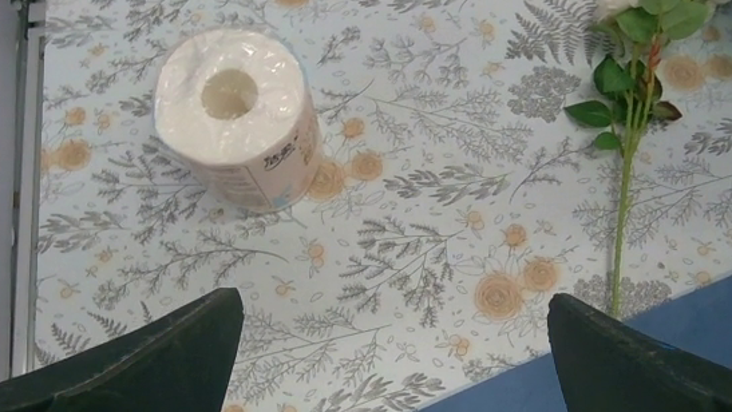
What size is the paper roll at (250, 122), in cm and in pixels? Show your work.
Actual size: about 14.0 cm
Opposite edges: (178, 46), (309, 183)
Apparent size = sqrt((309 - 178)^2 + (183 - 46)^2) = 190 px
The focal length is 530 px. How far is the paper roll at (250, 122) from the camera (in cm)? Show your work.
Distance from the camera = focal length * actual size / apparent size = 530 * 14.0 / 190 = 39.1 cm
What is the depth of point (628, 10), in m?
0.48
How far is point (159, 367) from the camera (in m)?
0.10
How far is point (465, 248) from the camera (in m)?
0.45
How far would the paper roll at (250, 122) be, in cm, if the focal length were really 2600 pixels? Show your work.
Distance from the camera = focal length * actual size / apparent size = 2600 * 14.0 / 190 = 191.6 cm
